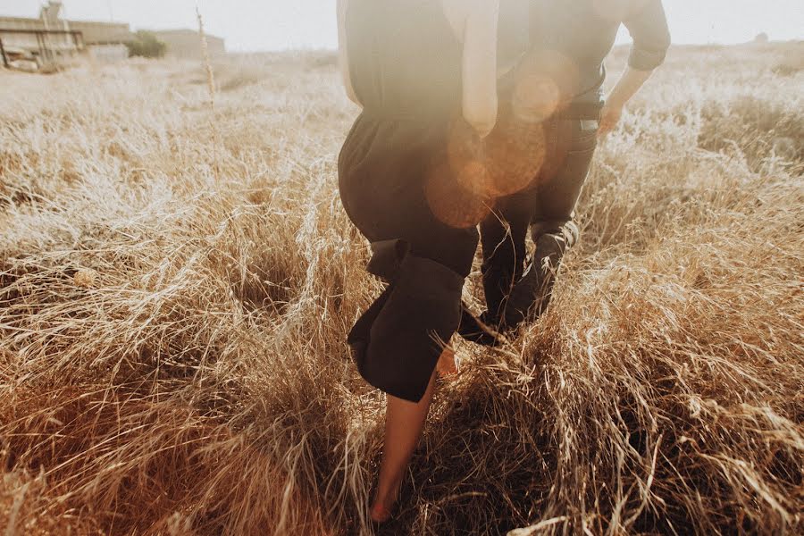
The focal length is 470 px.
[INFO] proximity winner point (435, 335) vs the man's jeans: point (435, 335)
[INFO] point (336, 263) range from camera: 1.8 meters
[INFO] point (506, 46) z distance from camera: 1.1 meters
